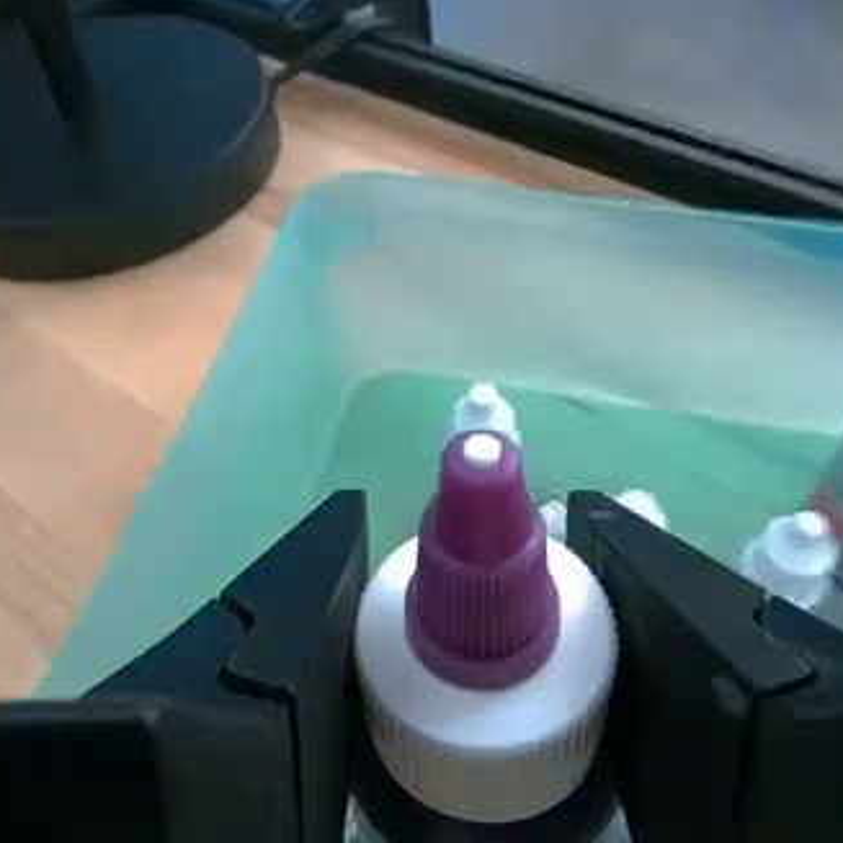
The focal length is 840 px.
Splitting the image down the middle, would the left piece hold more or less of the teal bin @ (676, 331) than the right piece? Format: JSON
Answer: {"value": "less"}
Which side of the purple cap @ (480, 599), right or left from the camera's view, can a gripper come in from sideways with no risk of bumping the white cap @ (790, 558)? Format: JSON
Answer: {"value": "left"}
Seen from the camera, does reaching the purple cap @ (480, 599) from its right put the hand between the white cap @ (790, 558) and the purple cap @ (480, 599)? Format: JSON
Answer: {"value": "yes"}
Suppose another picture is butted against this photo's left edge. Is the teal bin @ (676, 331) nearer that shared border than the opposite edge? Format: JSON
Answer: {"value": "no"}
